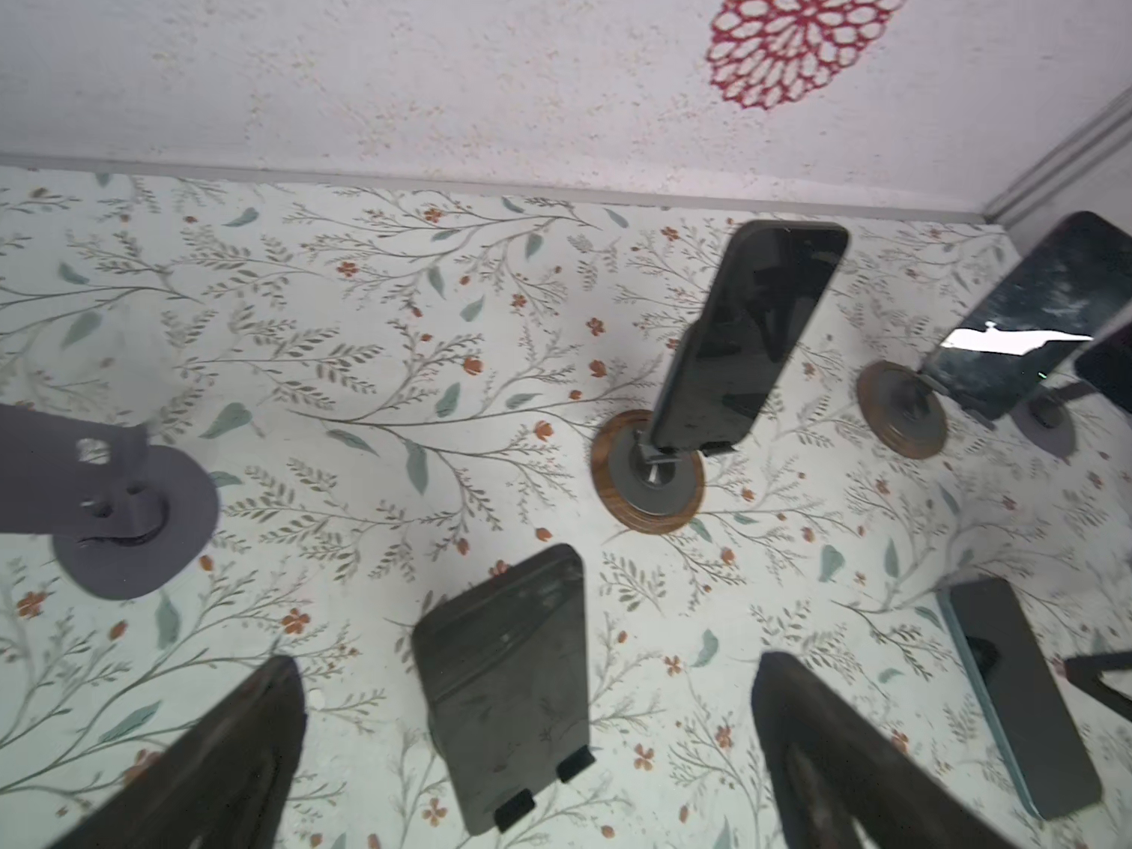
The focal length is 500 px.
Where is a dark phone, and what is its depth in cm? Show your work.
Pixel: (781, 260)
Endpoints: (677, 452), (800, 222)
Size in pixels = sqrt((800 - 677)^2 + (452 - 222)^2) = 261 px
Real size: about 14.7 cm
Distance = focal length * real size / size in pixels = 500 * 14.7 / 261 = 28.2 cm
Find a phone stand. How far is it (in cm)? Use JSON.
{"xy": [122, 500], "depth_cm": 25.8}
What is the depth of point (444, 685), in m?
0.183
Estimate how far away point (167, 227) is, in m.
0.392
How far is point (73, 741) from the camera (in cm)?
25.9
